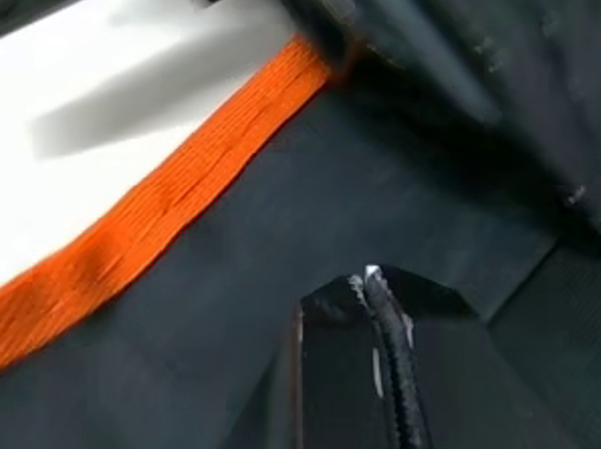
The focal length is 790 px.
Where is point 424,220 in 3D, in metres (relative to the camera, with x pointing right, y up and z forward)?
(0.017, 0.000, 0.109)

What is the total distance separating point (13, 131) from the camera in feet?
0.424

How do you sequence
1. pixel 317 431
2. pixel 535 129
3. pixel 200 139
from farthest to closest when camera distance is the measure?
pixel 200 139 > pixel 535 129 > pixel 317 431

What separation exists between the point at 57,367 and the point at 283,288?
3.1cm

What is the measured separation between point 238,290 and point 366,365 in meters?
0.036

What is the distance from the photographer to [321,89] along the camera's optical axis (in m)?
0.126

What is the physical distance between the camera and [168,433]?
0.311 feet

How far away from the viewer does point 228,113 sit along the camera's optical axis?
12.3cm

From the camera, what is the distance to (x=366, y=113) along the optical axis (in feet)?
0.395

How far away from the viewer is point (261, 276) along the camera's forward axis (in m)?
0.110

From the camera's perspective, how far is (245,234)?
0.115 metres

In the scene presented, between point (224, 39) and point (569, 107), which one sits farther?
point (224, 39)

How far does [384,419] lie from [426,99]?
50mm

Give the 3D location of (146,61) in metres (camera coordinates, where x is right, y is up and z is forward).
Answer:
(-0.026, 0.028, 0.136)

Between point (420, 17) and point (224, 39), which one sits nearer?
point (420, 17)

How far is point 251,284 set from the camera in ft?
0.359

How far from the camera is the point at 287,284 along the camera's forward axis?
4.27 inches

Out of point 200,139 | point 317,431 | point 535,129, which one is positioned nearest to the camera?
point 317,431

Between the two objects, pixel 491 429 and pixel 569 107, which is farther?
pixel 569 107

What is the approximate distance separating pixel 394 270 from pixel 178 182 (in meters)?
0.037

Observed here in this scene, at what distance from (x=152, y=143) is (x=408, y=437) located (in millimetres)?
73

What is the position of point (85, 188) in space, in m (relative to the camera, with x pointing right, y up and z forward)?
(-0.033, 0.005, 0.121)
